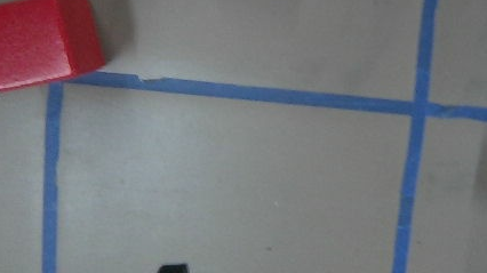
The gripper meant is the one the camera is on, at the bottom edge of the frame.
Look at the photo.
[INFO] tool tip to the red block: 9.2 inches.
